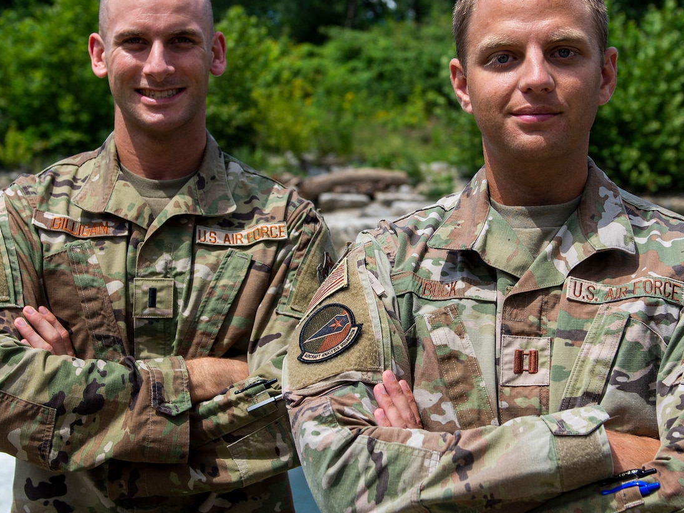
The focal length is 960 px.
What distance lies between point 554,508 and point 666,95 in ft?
86.0

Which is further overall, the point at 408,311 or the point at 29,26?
the point at 29,26

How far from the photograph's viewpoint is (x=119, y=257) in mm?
2503

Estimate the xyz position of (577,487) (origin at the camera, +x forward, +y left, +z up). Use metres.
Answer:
(1.73, -0.42, -0.41)

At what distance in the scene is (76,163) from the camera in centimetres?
273

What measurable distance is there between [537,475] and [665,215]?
27.6 inches

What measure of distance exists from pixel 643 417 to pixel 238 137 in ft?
85.3

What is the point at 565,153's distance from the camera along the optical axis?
1.98 meters

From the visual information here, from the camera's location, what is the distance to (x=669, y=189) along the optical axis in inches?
1080

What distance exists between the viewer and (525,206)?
82.3 inches

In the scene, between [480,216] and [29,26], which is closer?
[480,216]

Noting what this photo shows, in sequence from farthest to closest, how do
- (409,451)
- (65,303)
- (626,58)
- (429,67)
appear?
1. (429,67)
2. (626,58)
3. (65,303)
4. (409,451)

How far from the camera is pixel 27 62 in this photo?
28407mm

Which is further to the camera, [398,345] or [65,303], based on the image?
[65,303]

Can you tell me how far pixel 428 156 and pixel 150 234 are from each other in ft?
83.5

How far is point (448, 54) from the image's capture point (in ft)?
104

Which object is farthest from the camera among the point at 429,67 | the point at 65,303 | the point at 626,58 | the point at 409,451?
the point at 429,67

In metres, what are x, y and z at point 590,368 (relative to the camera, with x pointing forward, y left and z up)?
(1.89, -0.48, -0.22)

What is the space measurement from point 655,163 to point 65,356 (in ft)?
85.4

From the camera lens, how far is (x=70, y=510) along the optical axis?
2407mm

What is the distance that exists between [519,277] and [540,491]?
48 centimetres

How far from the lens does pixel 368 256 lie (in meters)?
2.09

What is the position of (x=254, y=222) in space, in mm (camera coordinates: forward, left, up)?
(2603, 241, 92)
